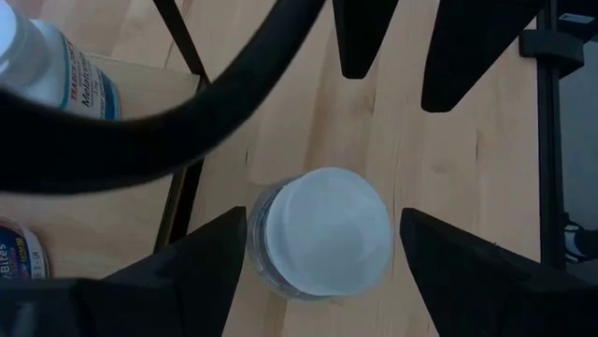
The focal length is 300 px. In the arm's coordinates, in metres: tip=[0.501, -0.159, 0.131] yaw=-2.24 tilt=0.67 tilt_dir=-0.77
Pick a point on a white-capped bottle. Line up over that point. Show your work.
White-capped bottle: pixel (321, 245)
Where the gripper would land: (326, 226)
Offset right in the image ≈ -0.001 m
Offset up in the image ≈ -0.006 m
Image right, in the arm's axes = (cos(yaw), sin(yaw)) = (cos(-2.24), sin(-2.24)) = (-0.620, -0.784)
Image up, in the arm's axes = (-sin(yaw), cos(yaw)) = (0.784, -0.620)
Move = offset right × image right + offset up × image up = -0.001 × (-0.620, -0.784) + (-0.006) × (0.784, -0.620) = (-0.004, 0.005) m
Goal = tip + move = (0.501, -0.159) + (-0.004, 0.005) = (0.497, -0.154) m
Length of the move = √((-0.004)² + 0.005²) = 0.006 m
Lined up before moving (within 0.02 m)? 0.006 < 0.02, so yes
